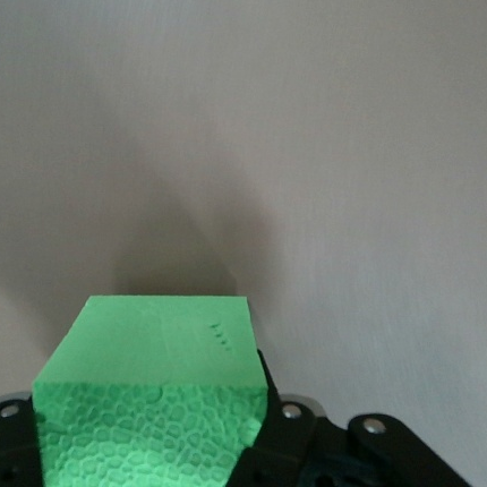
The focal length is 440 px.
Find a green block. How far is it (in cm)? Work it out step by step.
Location: (150, 395)
Edge pixels: (33, 391), (266, 391)
Size in the image = 266 - 33 = 233 px
Physical size ≈ 5.7 cm
Distance from the camera = focal length * physical size / size in the image = 440 * 5.7 / 233 = 10.8 cm
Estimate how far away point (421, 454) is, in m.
0.096
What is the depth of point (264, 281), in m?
0.170
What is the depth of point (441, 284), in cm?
16.6
